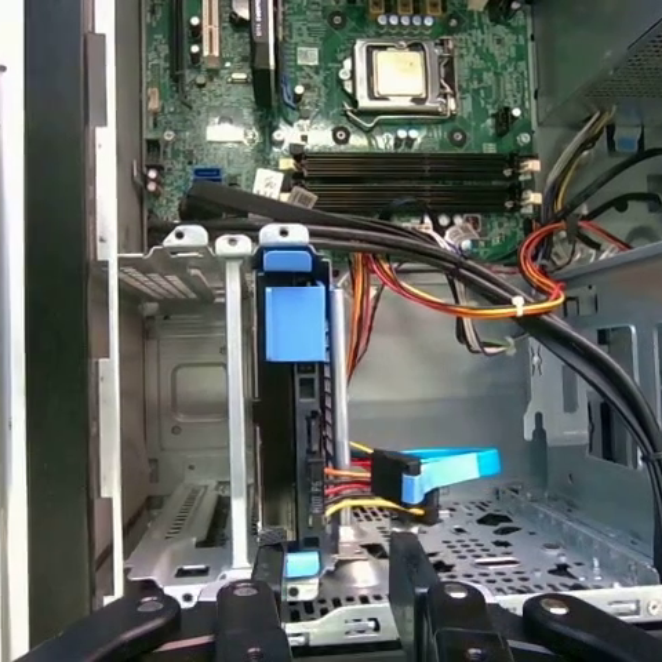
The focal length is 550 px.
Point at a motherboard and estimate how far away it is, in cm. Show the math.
Position in the image: (355, 106)
Edges: (145, 129), (531, 129)
Apparent size = 531 - 145 = 386 px
Real size ≈ 24.4 cm
Depth = focal length × real size / apparent size = 550 × 24.4 / 386 = 34.8 cm
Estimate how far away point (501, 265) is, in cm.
34.8
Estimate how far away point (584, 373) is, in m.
0.24
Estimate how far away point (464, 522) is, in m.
0.30
